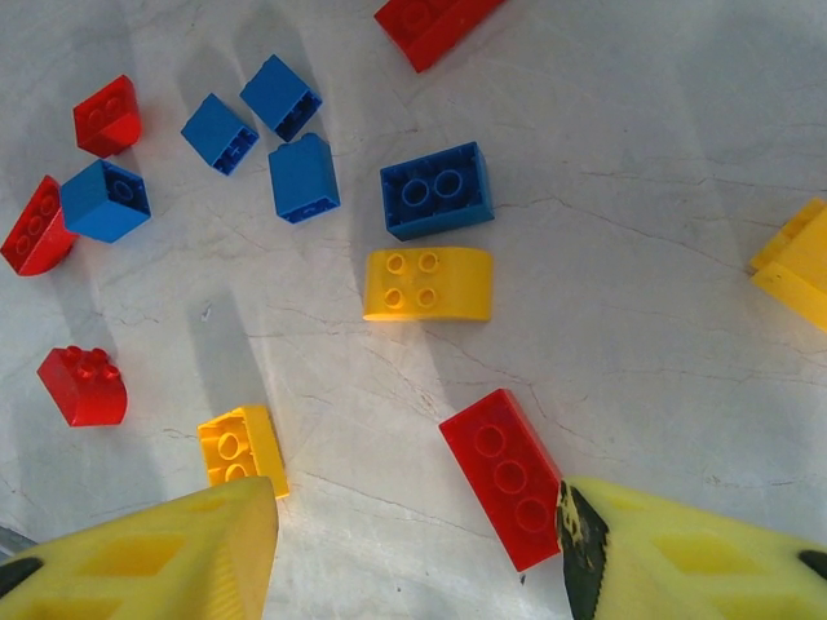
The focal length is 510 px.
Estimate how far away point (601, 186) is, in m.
0.227
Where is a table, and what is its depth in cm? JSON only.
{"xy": [672, 297], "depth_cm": 20.9}
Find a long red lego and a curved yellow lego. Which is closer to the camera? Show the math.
Long red lego: at (507, 477), depth ≈ 20.2 cm
Curved yellow lego: at (427, 286), depth ≈ 22.9 cm
Depths: 20.2 < 22.9
Closer to the camera: long red lego
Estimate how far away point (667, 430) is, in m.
0.202
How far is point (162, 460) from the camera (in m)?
0.295
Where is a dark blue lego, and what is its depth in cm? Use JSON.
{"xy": [436, 190], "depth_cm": 23.2}
